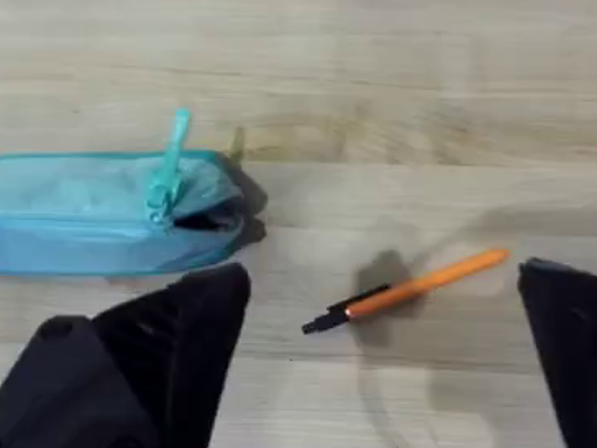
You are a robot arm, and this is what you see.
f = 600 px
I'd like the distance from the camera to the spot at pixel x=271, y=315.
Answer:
0.42 m
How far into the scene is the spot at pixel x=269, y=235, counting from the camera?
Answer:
0.42 m
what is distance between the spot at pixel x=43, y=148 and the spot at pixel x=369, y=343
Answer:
0.28 m
